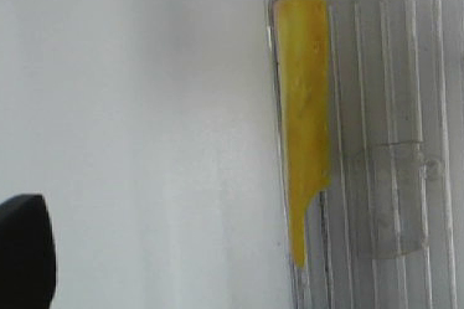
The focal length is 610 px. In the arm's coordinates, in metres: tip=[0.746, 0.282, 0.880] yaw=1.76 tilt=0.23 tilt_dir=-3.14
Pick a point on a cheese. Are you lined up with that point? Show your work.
Cheese: at (304, 114)
Where the gripper would land: (278, 97)
Offset right in the picture ≈ 0.010 m
Offset up in the picture ≈ -0.003 m
Picture right, in the arm's axes = (cos(yaw), sin(yaw)) = (cos(1.76), sin(1.76)) = (-0.188, 0.982)
Picture up, in the arm's axes = (-sin(yaw), cos(yaw)) = (-0.982, -0.188)
Move = offset right · picture right + offset up · picture up = 0.010 · (-0.188, 0.982) + (-0.003) · (-0.982, -0.188) = (0.001, 0.010) m
Target = tip + move = (0.746, 0.282) + (0.001, 0.010) = (0.747, 0.292) m
Length of the move = √(0.001² + 0.010²) = 0.010 m
Lined up (within 0.02 m)? 0.010 < 0.02, so yes
